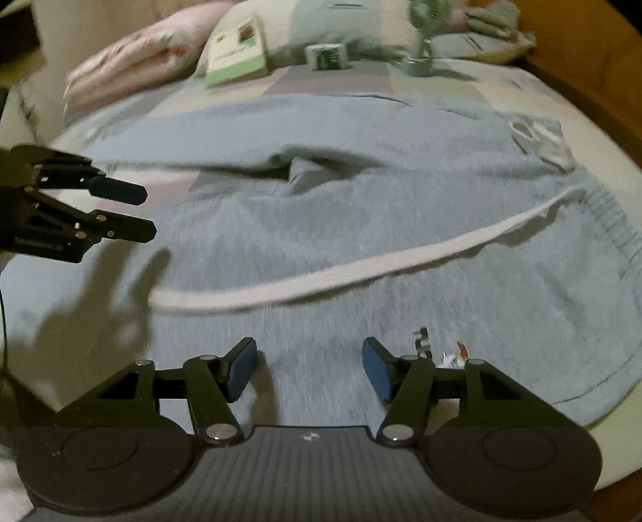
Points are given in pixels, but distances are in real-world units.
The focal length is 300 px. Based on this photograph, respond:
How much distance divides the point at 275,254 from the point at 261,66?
63.3 centimetres

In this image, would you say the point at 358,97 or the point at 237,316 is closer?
the point at 237,316

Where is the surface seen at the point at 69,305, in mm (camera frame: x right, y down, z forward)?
(-226, 27, 210)

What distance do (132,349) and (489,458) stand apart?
20.5 cm

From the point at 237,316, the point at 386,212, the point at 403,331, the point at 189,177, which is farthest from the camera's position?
the point at 189,177

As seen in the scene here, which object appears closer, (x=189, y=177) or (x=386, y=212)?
(x=386, y=212)

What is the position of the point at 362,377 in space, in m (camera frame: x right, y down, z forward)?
(0.025, 0.050, 0.143)

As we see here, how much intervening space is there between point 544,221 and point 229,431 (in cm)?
24.7

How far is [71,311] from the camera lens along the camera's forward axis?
204 mm

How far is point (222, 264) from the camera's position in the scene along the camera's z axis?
0.690ft

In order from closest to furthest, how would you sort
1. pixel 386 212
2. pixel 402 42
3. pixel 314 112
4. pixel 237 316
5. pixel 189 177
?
1. pixel 237 316
2. pixel 386 212
3. pixel 189 177
4. pixel 314 112
5. pixel 402 42

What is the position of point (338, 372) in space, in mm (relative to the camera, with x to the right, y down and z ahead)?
(13, 48, 147)

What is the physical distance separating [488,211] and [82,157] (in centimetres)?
35.1

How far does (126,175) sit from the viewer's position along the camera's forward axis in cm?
37.2

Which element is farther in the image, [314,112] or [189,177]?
[314,112]

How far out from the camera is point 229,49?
2.027 ft

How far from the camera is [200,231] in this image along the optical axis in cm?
23.8

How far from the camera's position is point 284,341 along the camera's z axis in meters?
0.164

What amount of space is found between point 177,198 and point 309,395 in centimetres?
23.8

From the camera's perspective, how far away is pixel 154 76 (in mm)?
801

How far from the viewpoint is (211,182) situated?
0.969ft

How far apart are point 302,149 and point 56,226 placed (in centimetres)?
20.8

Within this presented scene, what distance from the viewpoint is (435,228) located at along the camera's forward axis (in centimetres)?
20.0
